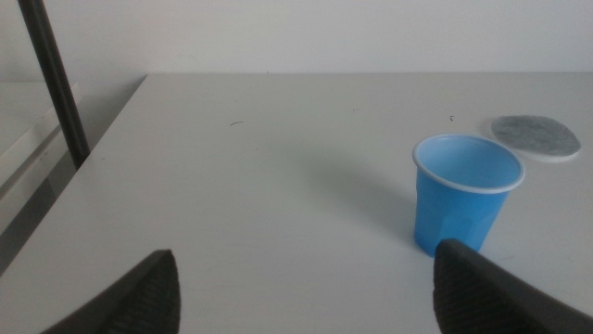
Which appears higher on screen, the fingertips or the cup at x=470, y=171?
In the photo, the cup at x=470, y=171 appears higher than the fingertips.

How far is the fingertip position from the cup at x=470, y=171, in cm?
Something like 24.8cm.

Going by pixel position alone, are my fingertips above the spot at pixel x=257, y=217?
No.

